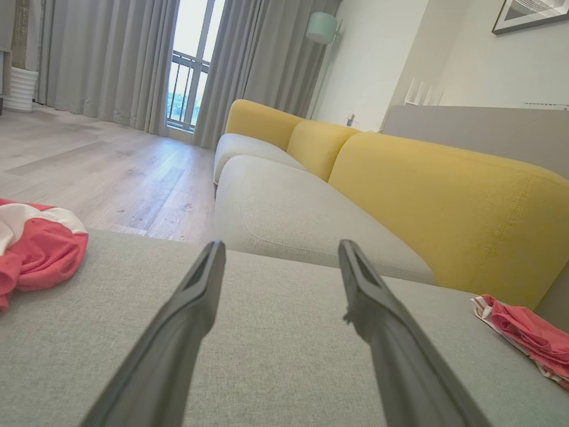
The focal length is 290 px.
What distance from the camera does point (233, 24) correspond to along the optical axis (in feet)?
10.64

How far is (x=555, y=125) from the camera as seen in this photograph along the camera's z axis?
919 millimetres

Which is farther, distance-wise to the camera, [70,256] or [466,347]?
[466,347]

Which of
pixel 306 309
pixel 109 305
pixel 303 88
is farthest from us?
pixel 303 88

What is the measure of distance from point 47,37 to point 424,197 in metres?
3.83

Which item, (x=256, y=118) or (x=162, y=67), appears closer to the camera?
(x=256, y=118)

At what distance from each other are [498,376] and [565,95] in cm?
135.9

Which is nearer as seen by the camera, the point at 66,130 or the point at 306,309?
the point at 306,309

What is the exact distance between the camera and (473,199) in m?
0.79

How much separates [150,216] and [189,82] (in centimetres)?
271.9

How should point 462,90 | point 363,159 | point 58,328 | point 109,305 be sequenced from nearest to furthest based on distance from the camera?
1. point 58,328
2. point 109,305
3. point 363,159
4. point 462,90

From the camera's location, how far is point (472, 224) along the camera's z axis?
76.9 centimetres

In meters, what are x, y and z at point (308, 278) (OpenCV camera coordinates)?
(0.035, 0.096, 0.424)

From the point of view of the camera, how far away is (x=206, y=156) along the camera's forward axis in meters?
3.04

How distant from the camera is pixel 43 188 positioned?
4.103 feet

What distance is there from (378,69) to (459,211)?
67.56 inches

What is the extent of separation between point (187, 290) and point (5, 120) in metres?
2.97

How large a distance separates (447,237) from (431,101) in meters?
1.43

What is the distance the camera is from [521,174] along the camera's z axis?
71.9 cm

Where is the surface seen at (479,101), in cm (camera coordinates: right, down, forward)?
(102.7, -58.9, 153.6)

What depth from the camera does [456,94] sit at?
1709 millimetres

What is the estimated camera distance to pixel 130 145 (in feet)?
8.27

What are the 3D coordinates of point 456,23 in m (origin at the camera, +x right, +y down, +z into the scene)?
(1.048, -1.163, 1.783)
